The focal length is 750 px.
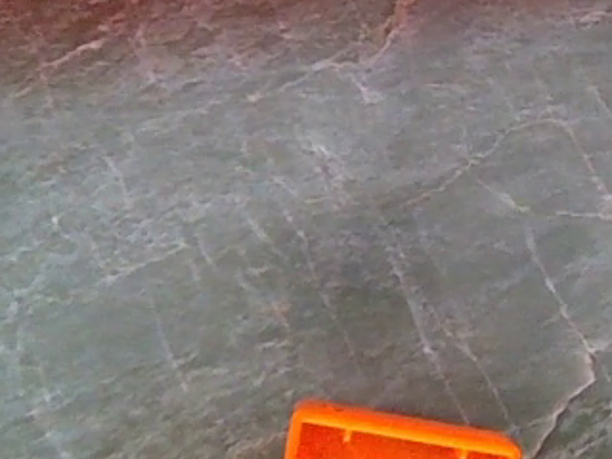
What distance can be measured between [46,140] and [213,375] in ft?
0.144

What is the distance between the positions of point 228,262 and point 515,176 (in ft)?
0.153

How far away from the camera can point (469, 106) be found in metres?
0.117

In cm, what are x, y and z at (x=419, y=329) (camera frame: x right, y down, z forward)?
(1.8, 1.6, 11.6)

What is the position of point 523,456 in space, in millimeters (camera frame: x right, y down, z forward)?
(34, 35, 114)

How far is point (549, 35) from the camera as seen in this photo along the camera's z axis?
117 millimetres

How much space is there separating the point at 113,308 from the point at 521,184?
0.066 meters

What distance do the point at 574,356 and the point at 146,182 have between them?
72 millimetres

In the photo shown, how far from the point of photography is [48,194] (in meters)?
0.119

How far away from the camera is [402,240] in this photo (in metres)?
0.116

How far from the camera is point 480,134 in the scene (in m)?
0.117

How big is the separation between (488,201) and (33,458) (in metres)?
0.079

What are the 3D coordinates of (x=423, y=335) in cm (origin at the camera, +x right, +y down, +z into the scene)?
(1.8, 1.6, 11.5)

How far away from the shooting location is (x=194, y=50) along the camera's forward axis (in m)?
0.119

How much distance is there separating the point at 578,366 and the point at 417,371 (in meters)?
0.025

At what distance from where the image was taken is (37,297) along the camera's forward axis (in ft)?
0.389

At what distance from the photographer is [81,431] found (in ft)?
0.384

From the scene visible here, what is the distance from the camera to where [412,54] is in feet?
0.387
